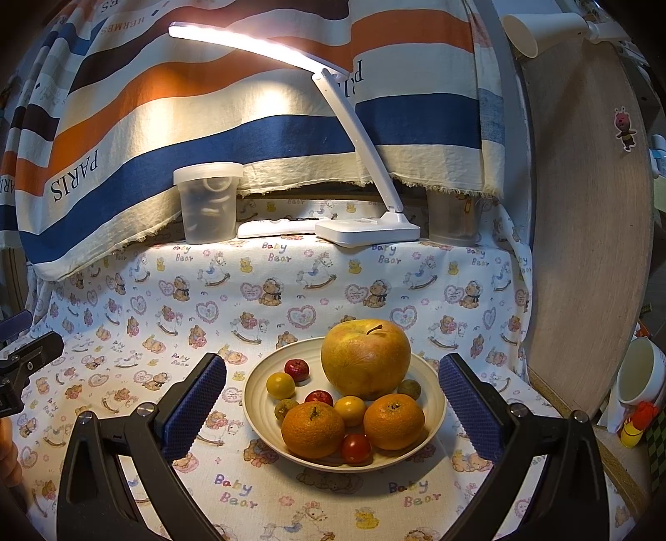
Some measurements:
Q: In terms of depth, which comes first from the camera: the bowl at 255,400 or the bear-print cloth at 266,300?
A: The bowl.
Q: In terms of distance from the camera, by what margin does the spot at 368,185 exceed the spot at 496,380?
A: Approximately 5.3in.
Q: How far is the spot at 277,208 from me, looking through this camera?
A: Approximately 15.8in.
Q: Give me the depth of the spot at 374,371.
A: Approximately 8.1in.
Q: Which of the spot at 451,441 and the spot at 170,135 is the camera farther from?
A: The spot at 170,135.
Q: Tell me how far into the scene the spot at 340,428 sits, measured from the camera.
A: Approximately 6.7in.
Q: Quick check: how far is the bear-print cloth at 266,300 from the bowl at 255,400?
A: Approximately 5.2in.
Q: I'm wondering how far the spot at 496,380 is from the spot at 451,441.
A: Approximately 6.4in.
